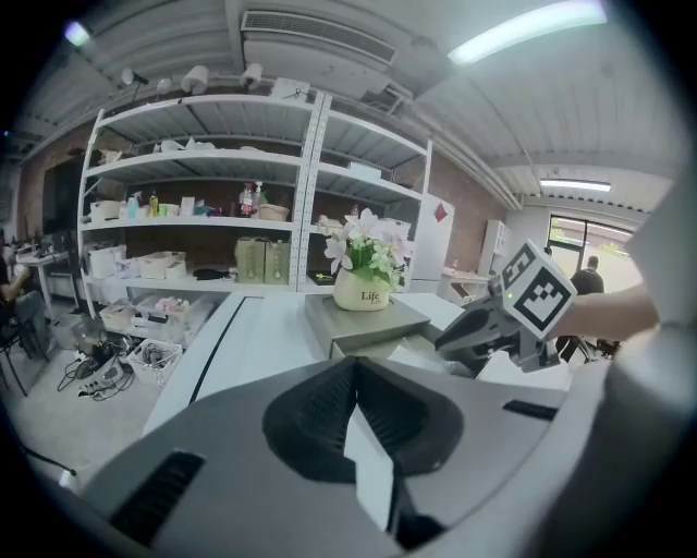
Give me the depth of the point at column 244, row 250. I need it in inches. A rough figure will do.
37 in
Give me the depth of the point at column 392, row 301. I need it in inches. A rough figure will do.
17 in
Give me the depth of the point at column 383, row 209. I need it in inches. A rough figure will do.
73 in
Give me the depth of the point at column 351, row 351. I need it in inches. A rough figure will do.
11 in
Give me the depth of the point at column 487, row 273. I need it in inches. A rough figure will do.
108 in
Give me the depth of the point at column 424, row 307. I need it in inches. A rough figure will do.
22 in
